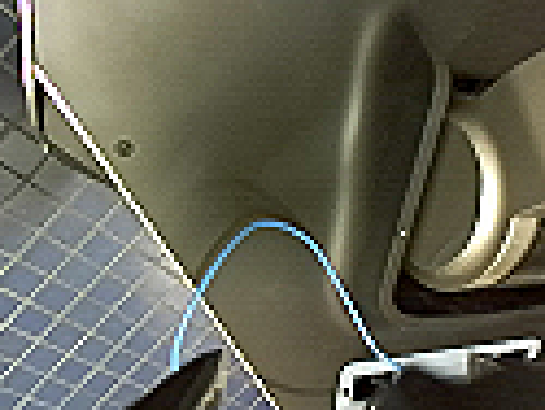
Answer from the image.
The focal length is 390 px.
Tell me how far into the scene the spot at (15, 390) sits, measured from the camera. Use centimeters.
61.9
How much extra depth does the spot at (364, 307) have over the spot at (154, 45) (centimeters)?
7.2
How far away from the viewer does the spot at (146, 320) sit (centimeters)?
63.8
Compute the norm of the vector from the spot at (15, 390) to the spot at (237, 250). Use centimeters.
58.8
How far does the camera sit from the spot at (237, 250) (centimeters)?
26.5
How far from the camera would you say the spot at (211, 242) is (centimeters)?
25.9
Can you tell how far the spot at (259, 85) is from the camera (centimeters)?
24.2
